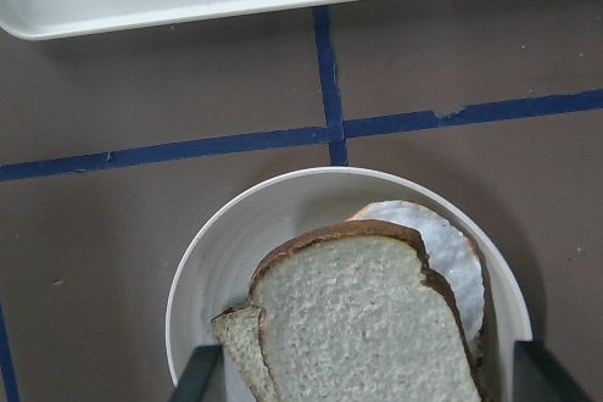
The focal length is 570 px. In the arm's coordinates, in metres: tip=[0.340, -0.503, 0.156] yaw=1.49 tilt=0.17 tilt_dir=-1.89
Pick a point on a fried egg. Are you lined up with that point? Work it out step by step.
Fried egg: at (445, 244)
Going straight down, the gripper lands at: (389, 273)
Offset right in the image ≈ 0.026 m
Offset up in the image ≈ 0.007 m
Image right, in the arm's axes = (cos(yaw), sin(yaw)) = (cos(1.49), sin(1.49)) = (0.081, 0.997)
Image up, in the arm's axes = (-sin(yaw), cos(yaw)) = (-0.997, 0.081)
Move = offset right × image right + offset up × image up = 0.026 × (0.081, 0.997) + 0.007 × (-0.997, 0.081) = (-0.005, 0.026) m
New position = tip + move = (0.340, -0.503) + (-0.005, 0.026) = (0.335, -0.477) m
Length of the move = √((-0.005)² + 0.026²) = 0.026 m
Lined up (within 0.02 m)? 0.026 ≥ 0.02, so no
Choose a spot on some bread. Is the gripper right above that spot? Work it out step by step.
Bread: at (366, 349)
Going straight down, the gripper lands at: (389, 273)
Offset right in the image ≈ -0.013 m
Offset up in the image ≈ -0.040 m
Image right, in the arm's axes = (cos(yaw), sin(yaw)) = (cos(1.49), sin(1.49)) = (0.081, 0.997)
Image up, in the arm's axes = (-sin(yaw), cos(yaw)) = (-0.997, 0.081)
Move = offset right × image right + offset up × image up = -0.013 × (0.081, 0.997) + (-0.040) × (-0.997, 0.081) = (0.039, -0.016) m
New position = tip + move = (0.340, -0.503) + (0.039, -0.016) = (0.379, -0.519) m
Length of the move = √(0.039² + (-0.016)²) = 0.042 m
Lined up (within 0.02 m)? 0.042 ≥ 0.02, so no
